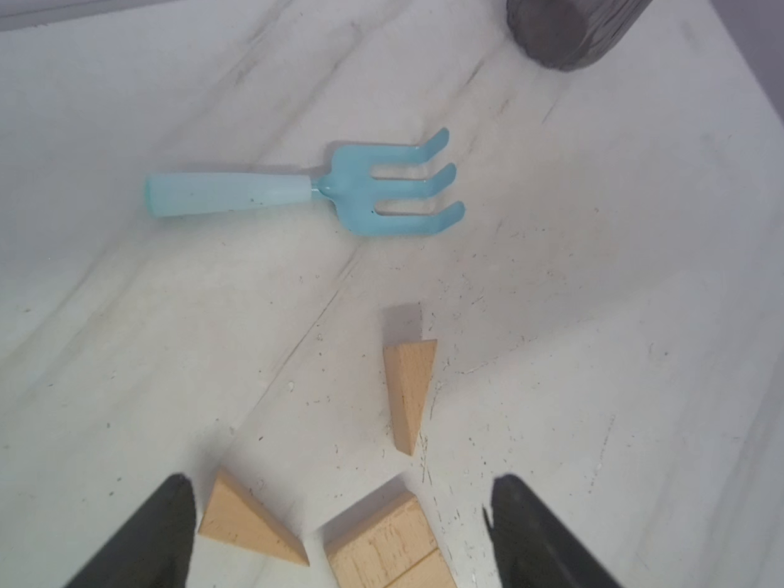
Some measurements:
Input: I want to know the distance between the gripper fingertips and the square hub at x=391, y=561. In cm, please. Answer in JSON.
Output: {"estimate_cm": 18.1}
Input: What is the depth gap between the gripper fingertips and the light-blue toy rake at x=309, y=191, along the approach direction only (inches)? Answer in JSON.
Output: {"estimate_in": 8.1}
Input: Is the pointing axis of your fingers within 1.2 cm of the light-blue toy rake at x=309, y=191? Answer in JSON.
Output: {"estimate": false}
